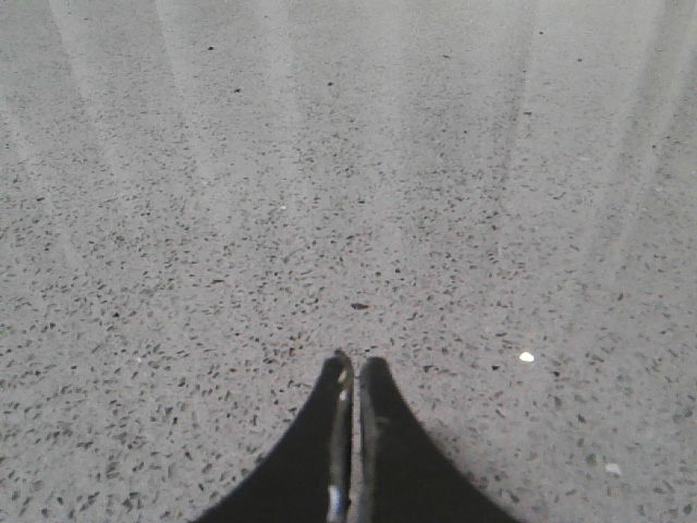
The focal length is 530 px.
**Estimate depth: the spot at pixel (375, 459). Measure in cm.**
7.7 centimetres

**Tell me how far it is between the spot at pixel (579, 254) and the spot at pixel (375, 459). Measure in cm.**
15.6 centimetres

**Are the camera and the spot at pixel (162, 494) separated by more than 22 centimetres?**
no

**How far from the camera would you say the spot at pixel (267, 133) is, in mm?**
296 millimetres

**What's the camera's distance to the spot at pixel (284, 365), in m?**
0.169 metres

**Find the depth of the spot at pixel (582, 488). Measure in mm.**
135 millimetres

